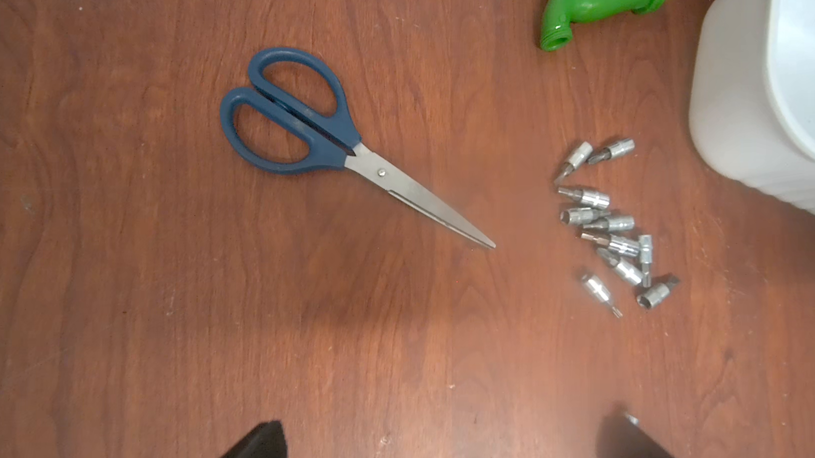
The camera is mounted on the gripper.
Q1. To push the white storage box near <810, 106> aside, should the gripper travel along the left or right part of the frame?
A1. Right

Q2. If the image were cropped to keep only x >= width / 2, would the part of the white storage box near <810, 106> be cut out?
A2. No

